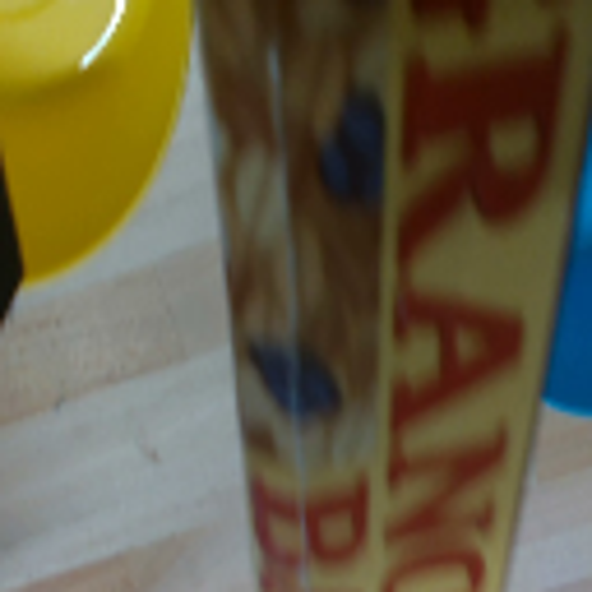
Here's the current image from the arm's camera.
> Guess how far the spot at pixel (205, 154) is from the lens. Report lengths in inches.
Approximately 7.3 in.
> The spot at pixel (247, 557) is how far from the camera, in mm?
About 280 mm from the camera.
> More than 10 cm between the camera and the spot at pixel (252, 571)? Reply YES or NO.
YES
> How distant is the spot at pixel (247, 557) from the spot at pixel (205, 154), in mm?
Looks like 161 mm.
